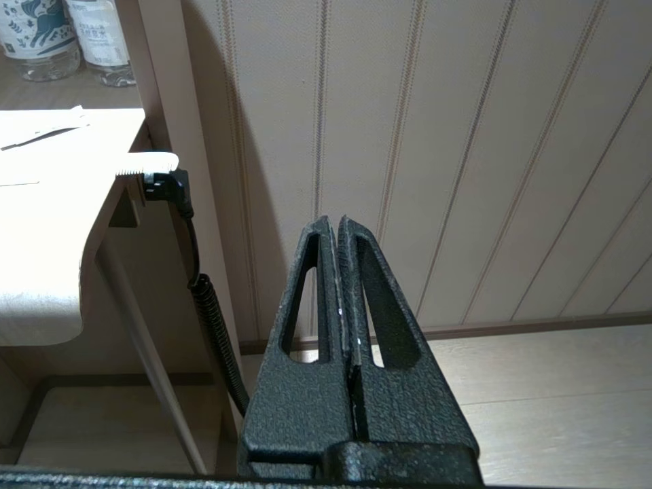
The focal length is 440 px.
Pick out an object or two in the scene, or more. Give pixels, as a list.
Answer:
- black cable (207, 299)

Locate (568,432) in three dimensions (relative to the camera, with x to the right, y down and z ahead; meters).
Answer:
(0.492, 0.384, 0.924)

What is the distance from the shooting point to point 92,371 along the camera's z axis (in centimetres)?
91.3

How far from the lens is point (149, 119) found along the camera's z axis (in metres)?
0.378

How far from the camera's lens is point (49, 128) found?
361mm

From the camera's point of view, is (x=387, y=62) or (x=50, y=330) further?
(x=387, y=62)

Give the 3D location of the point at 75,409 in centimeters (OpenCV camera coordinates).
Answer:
(-52.8, 34.9, 88.8)

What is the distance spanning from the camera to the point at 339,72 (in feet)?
1.908

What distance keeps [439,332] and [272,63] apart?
2.446 feet

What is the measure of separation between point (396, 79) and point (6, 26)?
445 mm

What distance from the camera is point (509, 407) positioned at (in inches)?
37.74

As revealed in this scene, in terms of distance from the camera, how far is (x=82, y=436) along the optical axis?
0.853 m

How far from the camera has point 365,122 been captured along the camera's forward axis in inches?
25.24

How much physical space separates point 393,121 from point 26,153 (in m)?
0.469

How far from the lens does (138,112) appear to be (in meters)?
0.388

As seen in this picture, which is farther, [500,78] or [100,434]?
[100,434]

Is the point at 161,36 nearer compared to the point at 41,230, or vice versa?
the point at 41,230

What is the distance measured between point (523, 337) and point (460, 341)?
0.154 m
